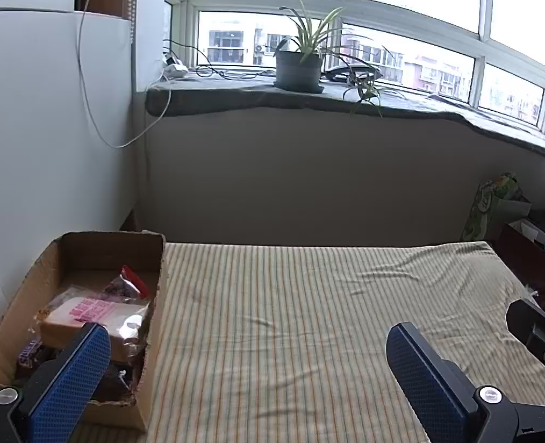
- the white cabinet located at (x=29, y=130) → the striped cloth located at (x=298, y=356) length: 46.1 centimetres
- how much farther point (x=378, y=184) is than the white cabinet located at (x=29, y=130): 57.6 centimetres
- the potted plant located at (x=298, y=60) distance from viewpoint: 82.2 centimetres
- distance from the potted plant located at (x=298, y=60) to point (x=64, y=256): 74.0 centimetres
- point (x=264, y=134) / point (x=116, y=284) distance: 59.8 centimetres
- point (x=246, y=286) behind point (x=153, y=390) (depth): 15.8 centimetres
